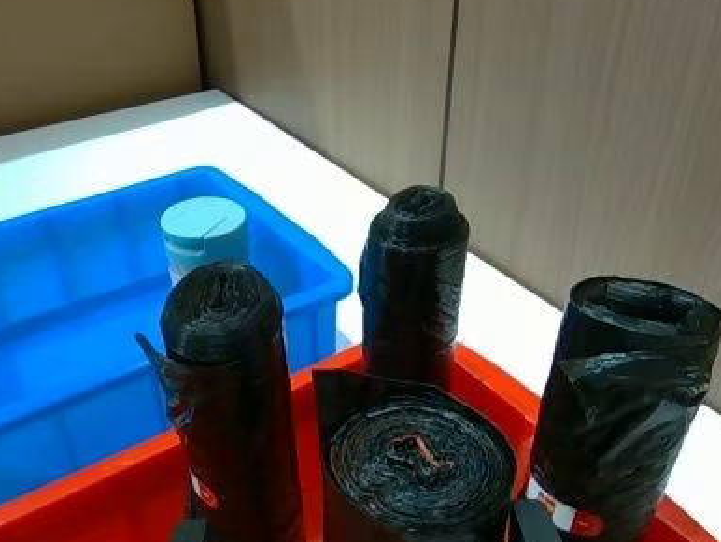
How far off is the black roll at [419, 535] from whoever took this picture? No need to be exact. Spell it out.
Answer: sixteen centimetres
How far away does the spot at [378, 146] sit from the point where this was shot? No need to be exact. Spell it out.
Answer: sixty-two centimetres
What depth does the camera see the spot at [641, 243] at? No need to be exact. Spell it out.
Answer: forty-three centimetres
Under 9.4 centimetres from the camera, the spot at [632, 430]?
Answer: nope
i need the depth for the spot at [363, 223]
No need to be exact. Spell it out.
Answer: sixty centimetres
